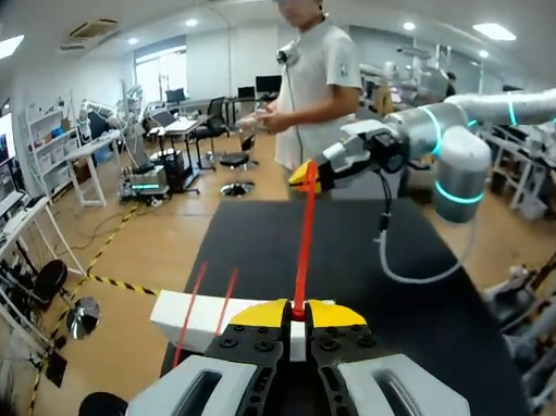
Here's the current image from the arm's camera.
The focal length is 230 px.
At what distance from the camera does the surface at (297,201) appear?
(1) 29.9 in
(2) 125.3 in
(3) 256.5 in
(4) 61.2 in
1
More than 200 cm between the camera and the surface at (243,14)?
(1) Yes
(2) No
1
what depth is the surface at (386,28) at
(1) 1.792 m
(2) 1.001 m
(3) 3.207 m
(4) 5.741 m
3
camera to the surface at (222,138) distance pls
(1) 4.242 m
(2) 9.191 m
1
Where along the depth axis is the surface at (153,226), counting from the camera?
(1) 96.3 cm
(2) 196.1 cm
2
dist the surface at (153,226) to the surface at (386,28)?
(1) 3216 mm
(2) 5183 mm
2
